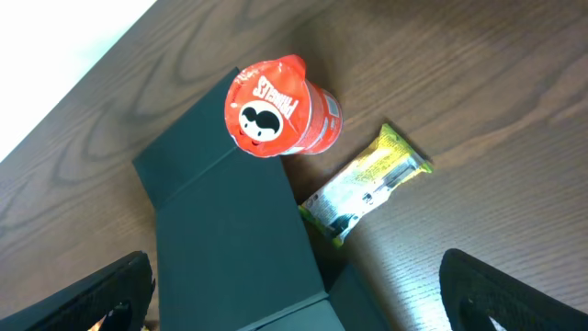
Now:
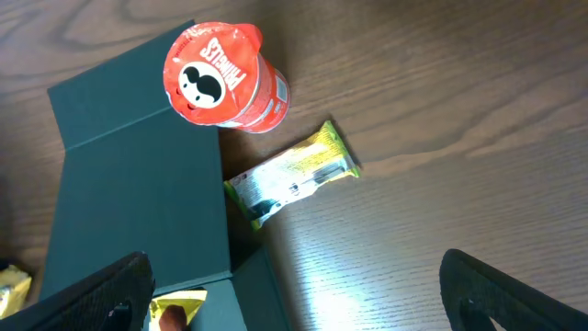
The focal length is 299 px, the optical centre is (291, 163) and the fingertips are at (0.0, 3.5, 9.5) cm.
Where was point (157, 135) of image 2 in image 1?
[229, 176]
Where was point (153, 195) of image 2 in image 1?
[238, 232]
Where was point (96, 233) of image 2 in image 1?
[197, 278]
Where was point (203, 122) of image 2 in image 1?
[269, 154]
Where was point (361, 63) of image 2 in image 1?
[404, 59]
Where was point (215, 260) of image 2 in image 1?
[307, 284]
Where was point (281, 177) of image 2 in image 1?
[352, 190]
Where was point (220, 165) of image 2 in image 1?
[291, 192]
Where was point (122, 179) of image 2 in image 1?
[208, 223]
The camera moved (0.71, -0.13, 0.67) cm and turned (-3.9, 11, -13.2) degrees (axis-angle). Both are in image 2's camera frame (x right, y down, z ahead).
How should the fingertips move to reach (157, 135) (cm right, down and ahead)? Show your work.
In image 1: (229, 176)
Lens distortion: small
With the camera's turn undone = (229, 176) rotated by (3.9, -11, 13.2) degrees = (167, 134)
Parallax in x = 167 - 157 = 10 px
Pixels from centre = 167 - 291 = -124 px
Depth = (focal length * move right - pixels from centre * move ahead) / parallax = (299 * 0.71 - (-124) * 0.67) / 10 = (212.29 - (-83.08)) / 10 = 295.37 / 10 = 29.5 cm
Right of the camera = (x - centre x) * depth / focal length = (157 - 291) * 29.5 / 299 = -13.2 cm
Down from the camera = (y - centre y) * depth / focal length = (135 - 163) * 29.5 / 299 = -2.8 cm
Offset = (right, down, depth) - fingertips = (-13.2, -2.8, 29.5) - (0.0, 3.5, 9.5) = (-13.2, -6.3, 20.0) cm
If I closed now, would that point be between the fingertips? no
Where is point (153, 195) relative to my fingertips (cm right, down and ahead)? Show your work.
In image 1: (238, 232)
Lens distortion: small
With the camera's turn undone = (238, 232) rotated by (3.9, -11, 13.2) degrees = (164, 193)
Parallax in x = 164 - 153 = 11 px
Pixels from centre = 164 - 291 = -127 px
Depth = (focal length * move right - pixels from centre * move ahead) / parallax = (299 * 0.71 - (-127) * 0.67) / 11 = (212.29 - (-85.09)) / 11 = 297.38 / 11 = 27.0 cm
Right of the camera = (x - centre x) * depth / focal length = (153 - 291) * 27.0 / 299 = -12.5 cm
Down from the camera = (y - centre y) * depth / focal length = (195 - 163) * 27.0 / 299 = 2.9 cm
Offset = (right, down, depth) - fingertips = (-12.5, 2.9, 27.0) - (0.0, 3.5, 9.5) = (-12.5, -0.6, 17.5) cm
If I closed now, would that point be between the fingertips? no
